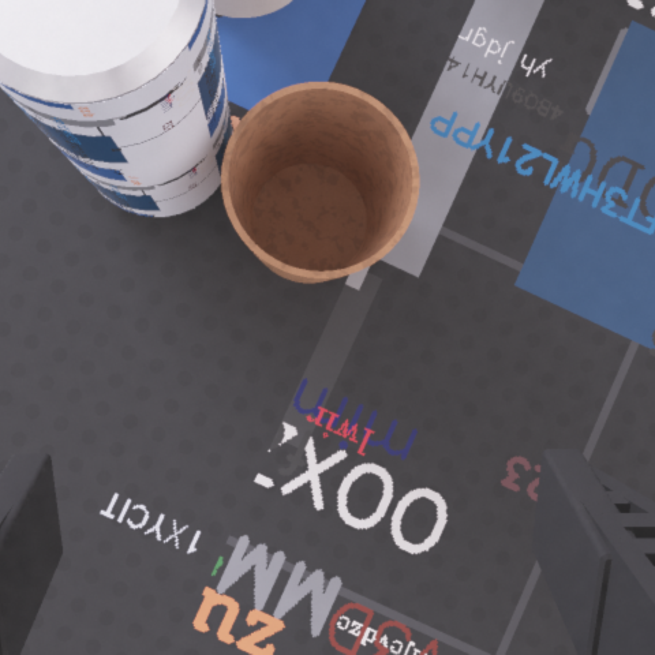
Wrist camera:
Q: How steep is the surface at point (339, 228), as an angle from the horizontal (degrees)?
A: 0°
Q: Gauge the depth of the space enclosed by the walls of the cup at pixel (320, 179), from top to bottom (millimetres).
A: 64 millimeters
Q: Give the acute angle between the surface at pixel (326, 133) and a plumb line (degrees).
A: 5°
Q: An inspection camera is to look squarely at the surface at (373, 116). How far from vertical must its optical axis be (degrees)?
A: 85°
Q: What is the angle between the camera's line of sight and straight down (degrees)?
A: 5°
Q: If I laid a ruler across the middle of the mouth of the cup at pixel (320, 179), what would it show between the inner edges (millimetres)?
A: 51 millimeters
